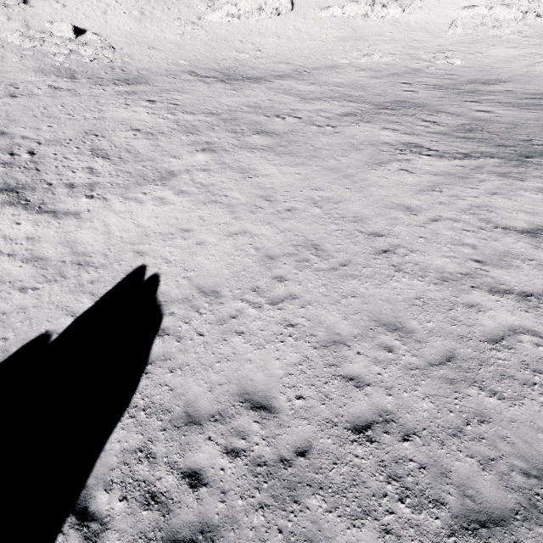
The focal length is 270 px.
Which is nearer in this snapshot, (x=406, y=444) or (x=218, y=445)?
(x=406, y=444)

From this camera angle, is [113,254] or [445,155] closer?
[113,254]

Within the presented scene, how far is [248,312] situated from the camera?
8.61 meters

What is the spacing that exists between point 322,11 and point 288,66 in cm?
1625

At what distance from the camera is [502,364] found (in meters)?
6.46

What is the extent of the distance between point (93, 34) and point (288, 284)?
136 ft

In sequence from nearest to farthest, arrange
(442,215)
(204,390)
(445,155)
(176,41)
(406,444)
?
(406,444) → (204,390) → (442,215) → (445,155) → (176,41)

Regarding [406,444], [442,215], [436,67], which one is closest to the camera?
[406,444]

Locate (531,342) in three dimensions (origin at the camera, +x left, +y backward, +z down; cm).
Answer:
(-643, -671, 175)

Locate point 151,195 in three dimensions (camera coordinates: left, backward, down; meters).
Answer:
(6.08, -13.75, -3.85)

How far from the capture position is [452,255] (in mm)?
9125

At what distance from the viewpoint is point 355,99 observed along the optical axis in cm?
2236

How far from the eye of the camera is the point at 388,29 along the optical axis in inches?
1438

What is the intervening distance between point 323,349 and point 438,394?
2.77m

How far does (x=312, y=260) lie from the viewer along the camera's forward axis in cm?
994

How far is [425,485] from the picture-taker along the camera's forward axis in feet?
16.6

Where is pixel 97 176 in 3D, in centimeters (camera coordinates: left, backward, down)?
(952, -1482, -516)

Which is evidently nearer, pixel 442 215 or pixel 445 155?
pixel 442 215

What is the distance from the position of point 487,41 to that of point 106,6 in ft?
158

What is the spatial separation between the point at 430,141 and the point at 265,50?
30027 mm

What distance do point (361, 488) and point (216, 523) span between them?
281cm

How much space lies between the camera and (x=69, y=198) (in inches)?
536

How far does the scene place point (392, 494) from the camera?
16.6 feet
